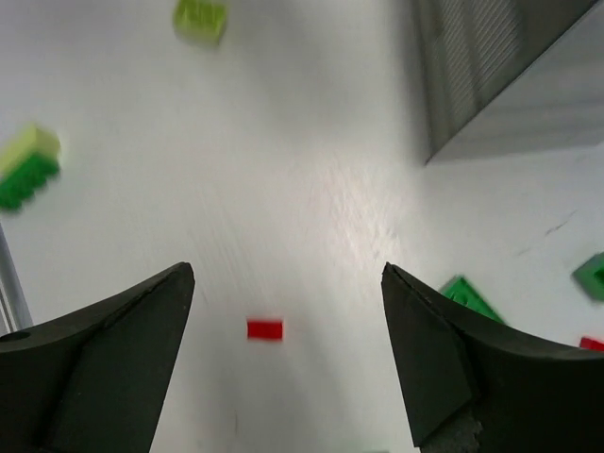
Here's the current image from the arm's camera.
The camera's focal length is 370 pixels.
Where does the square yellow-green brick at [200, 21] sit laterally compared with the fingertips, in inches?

Left by 3.5 inches.

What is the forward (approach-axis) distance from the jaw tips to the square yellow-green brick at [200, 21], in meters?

0.282 meters.

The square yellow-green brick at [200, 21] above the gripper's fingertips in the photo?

Yes.

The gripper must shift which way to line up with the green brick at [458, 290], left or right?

Right.

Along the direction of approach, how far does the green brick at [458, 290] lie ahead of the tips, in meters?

0.081 meters.

